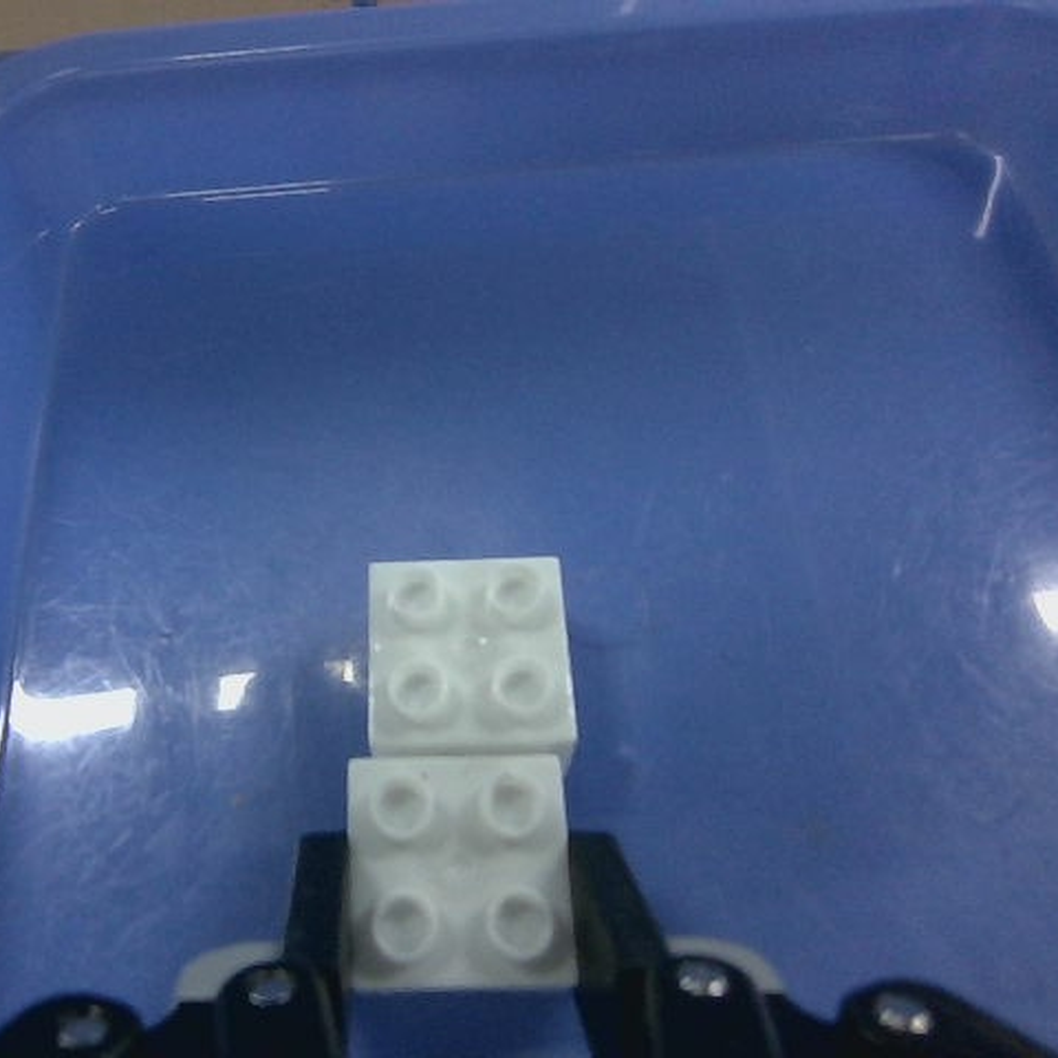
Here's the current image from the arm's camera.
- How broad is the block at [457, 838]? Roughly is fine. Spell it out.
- Three centimetres
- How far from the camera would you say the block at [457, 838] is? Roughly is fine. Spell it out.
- Fifteen centimetres
